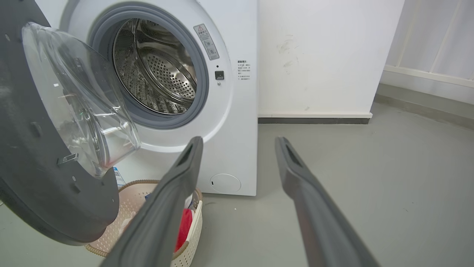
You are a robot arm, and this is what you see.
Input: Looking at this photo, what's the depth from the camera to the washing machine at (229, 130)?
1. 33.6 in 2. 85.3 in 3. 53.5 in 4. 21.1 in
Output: 4
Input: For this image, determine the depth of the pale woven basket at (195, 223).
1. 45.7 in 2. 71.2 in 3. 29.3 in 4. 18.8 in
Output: 4
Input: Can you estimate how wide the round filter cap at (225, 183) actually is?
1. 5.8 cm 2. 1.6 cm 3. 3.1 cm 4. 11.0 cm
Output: 4
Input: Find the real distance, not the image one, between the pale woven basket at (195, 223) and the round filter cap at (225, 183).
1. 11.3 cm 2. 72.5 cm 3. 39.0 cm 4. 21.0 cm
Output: 4
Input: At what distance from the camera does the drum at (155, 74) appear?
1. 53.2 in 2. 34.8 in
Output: 2
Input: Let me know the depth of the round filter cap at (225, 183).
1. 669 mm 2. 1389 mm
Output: 1
